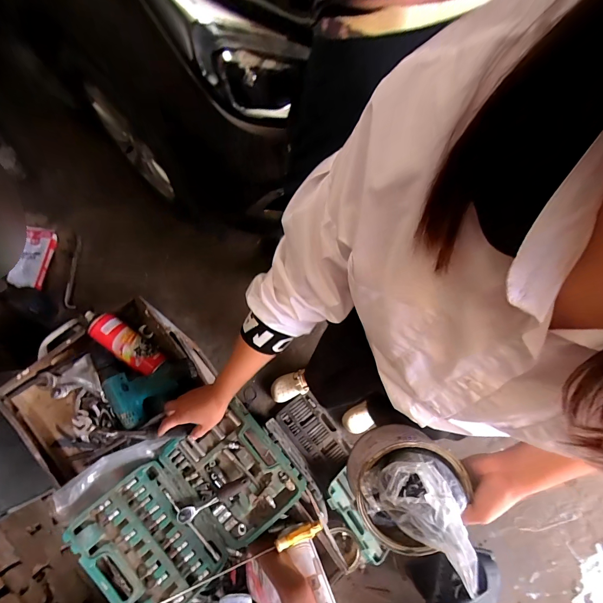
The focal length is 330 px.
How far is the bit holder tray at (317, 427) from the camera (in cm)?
139.2
